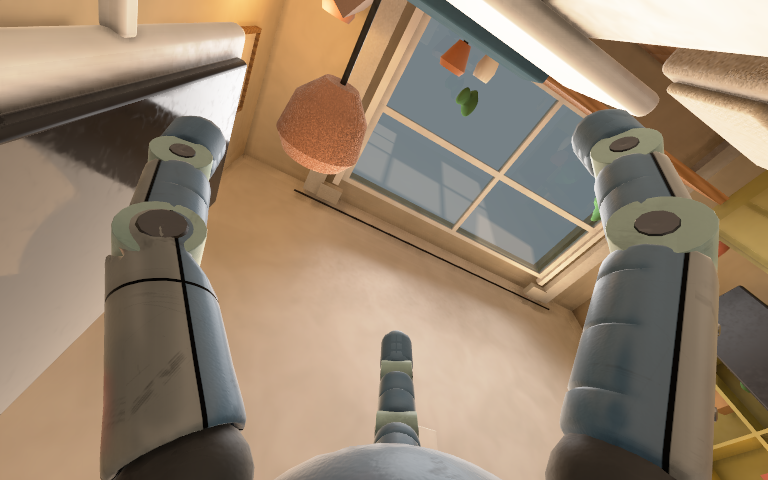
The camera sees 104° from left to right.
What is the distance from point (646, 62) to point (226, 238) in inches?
154.92

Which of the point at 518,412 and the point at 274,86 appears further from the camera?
the point at 274,86

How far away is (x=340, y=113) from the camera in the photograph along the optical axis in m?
0.803

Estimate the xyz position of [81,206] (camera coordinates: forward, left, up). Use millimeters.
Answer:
(507, 504, 56)

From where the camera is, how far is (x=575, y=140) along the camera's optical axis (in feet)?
0.344

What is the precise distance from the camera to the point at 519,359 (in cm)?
314.5

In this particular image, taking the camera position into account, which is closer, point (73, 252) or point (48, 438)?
point (73, 252)

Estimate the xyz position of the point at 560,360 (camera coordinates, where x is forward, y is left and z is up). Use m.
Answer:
(3.507, -2.036, -1.390)

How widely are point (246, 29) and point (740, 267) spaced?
502.1cm

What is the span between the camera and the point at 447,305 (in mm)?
3206

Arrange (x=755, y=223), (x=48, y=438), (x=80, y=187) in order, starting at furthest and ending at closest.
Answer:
(x=755, y=223) > (x=48, y=438) > (x=80, y=187)

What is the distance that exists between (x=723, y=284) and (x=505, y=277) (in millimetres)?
2152

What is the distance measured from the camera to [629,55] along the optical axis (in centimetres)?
268.7

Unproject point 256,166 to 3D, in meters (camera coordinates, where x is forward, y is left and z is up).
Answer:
(3.323, 1.394, 0.803)

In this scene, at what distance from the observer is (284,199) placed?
314.5 centimetres

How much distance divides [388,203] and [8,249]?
10.964 ft

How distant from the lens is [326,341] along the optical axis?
7.194 feet

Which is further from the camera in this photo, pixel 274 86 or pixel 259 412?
pixel 274 86

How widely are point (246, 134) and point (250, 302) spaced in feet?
6.395

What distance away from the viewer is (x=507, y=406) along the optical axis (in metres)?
2.596

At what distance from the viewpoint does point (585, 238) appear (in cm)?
362.5

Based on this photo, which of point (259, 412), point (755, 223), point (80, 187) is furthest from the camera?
point (755, 223)

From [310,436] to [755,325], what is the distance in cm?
350.5
